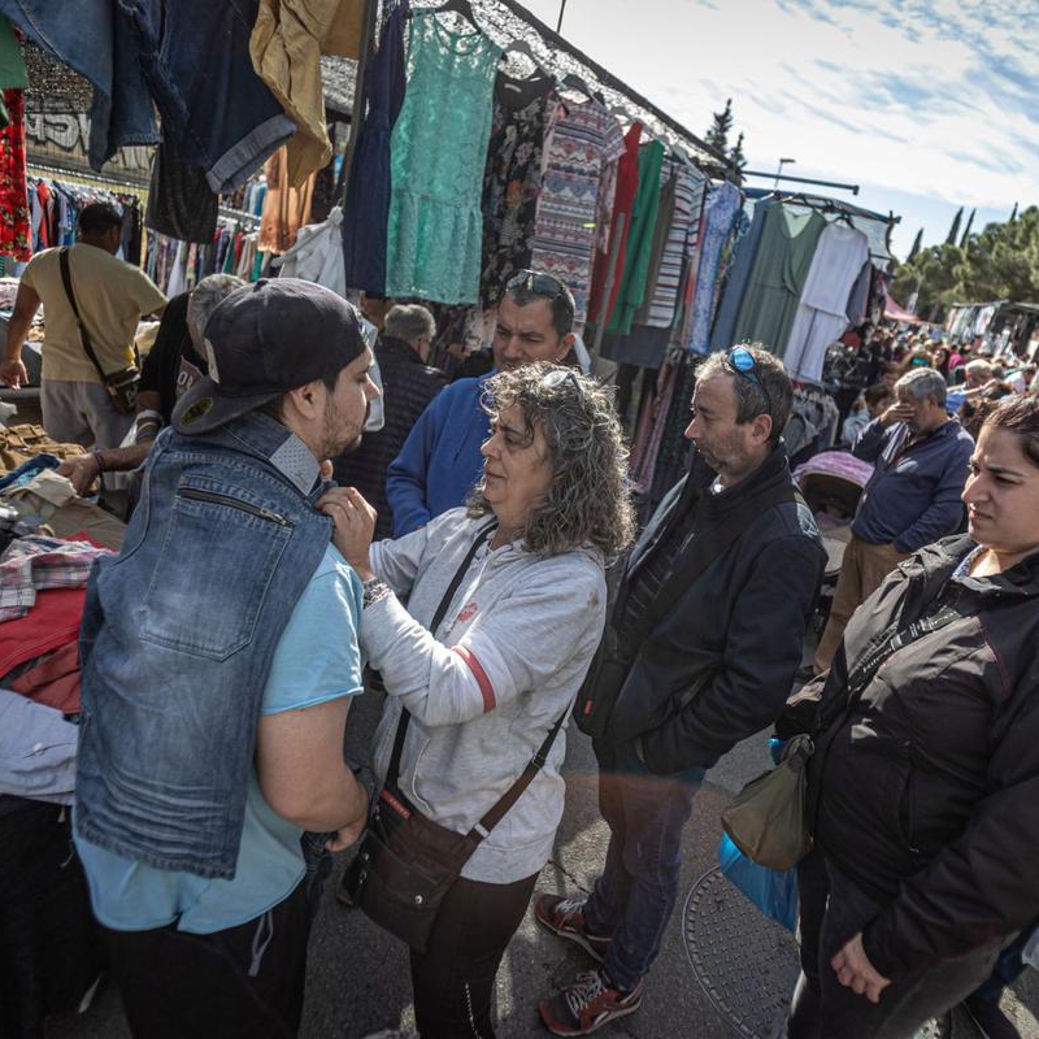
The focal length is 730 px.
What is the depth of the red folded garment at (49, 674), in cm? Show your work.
Endpoints: (72, 642), (71, 715)
Physical size ~ 21.1 cm
Size in the image = sqrt((72 - 71)**2 + (715 - 642)**2) = 73 px
Distance = focal length * physical size / size in the image = 730 * 21.1 / 73 = 211.0 cm
